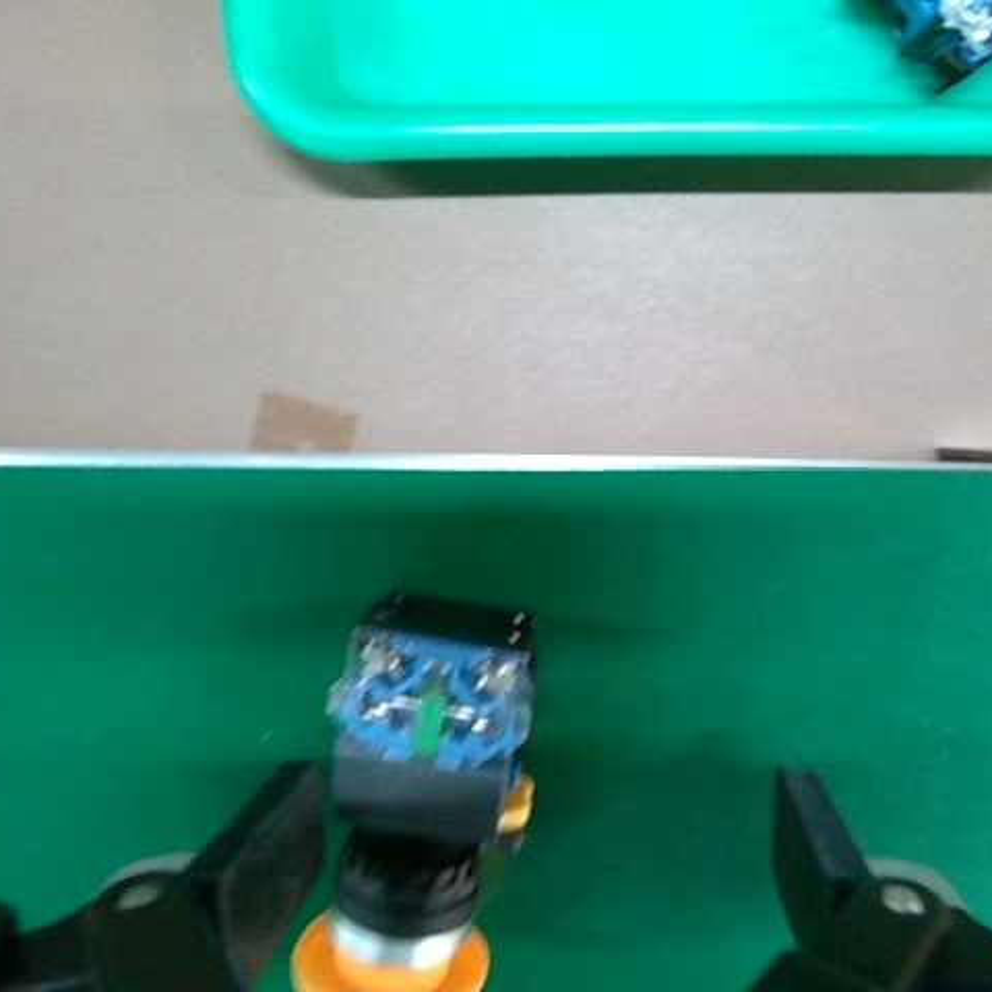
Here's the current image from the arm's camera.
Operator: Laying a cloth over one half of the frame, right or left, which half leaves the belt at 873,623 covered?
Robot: right
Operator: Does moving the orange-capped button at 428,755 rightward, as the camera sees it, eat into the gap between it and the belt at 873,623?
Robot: yes
